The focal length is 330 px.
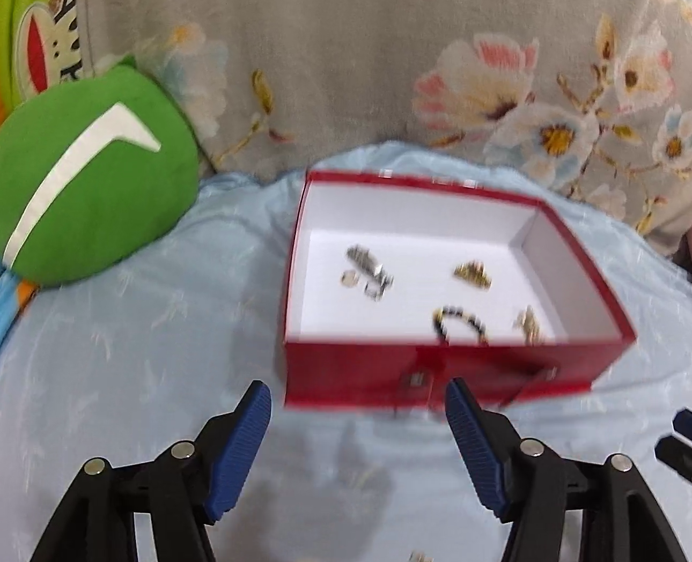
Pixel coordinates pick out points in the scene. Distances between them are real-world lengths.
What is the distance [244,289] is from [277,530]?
248mm

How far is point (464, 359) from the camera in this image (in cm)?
21.7

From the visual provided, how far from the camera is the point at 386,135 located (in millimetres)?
480

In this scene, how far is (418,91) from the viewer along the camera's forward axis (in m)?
0.414

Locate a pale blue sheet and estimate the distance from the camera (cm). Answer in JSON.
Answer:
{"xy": [141, 334], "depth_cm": 29.4}

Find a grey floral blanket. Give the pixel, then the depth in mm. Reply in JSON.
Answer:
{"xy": [356, 56], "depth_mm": 372}

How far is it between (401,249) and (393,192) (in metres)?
0.074

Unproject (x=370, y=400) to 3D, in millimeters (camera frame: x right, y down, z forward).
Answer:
(20, 98, 258)

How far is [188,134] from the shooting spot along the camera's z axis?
0.428 m

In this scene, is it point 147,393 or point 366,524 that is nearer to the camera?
point 366,524

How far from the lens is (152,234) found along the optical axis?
40.4 centimetres

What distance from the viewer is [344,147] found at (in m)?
0.494

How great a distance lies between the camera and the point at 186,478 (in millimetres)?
60

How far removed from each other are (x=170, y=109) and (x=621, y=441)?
0.722 meters

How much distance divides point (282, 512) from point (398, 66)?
0.513 metres

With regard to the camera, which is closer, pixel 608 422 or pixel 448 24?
pixel 608 422

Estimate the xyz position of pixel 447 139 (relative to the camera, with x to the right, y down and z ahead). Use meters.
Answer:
(0.160, -0.227, 0.476)

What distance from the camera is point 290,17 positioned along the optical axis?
32.2 centimetres
